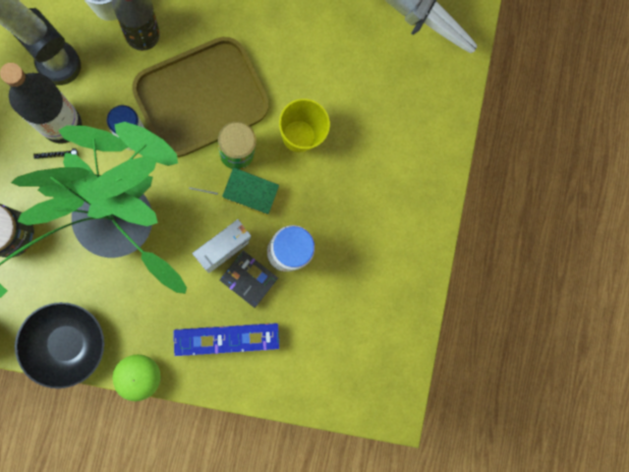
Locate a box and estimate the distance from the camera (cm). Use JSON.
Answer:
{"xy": [222, 246], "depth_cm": 113.9}

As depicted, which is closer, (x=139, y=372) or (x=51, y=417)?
(x=139, y=372)

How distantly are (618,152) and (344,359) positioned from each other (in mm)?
1285

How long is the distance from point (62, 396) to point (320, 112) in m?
1.128

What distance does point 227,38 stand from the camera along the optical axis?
1.326m

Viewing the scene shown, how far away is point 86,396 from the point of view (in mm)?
1879

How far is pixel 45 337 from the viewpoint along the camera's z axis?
1.256 m

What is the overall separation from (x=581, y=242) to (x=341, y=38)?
43.79 inches

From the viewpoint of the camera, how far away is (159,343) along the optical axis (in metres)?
1.284

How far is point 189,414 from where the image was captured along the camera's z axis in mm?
1908

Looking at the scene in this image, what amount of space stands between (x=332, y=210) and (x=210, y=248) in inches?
11.79

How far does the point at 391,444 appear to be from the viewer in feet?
6.458

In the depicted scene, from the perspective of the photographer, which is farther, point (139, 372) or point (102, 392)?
point (102, 392)

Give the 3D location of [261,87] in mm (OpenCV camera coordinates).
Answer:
(-100, -284, 1326)

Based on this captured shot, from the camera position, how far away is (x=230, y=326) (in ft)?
4.146

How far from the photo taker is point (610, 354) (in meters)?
2.070

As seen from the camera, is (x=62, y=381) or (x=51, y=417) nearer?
(x=62, y=381)

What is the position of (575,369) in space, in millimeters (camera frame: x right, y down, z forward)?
(771, 393, 2053)
